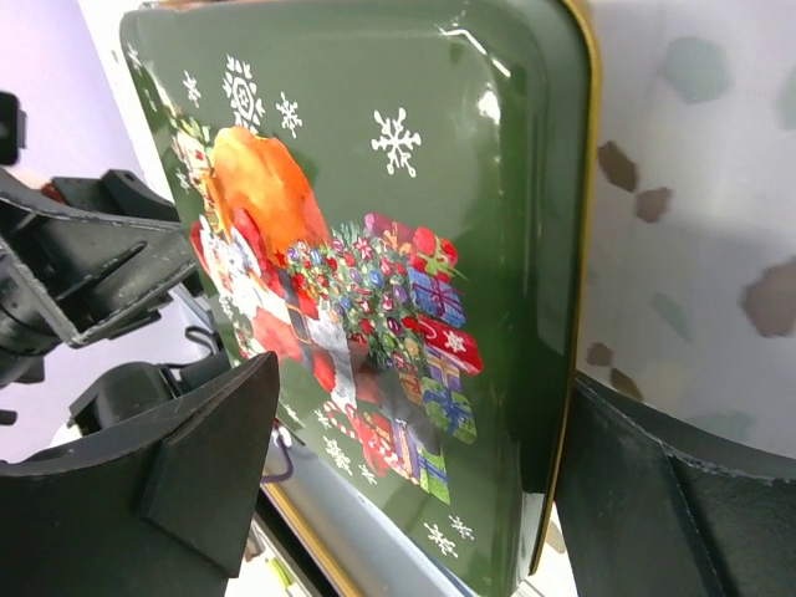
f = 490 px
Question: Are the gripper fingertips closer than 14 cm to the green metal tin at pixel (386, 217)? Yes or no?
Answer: yes

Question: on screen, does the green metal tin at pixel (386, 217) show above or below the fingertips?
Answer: above

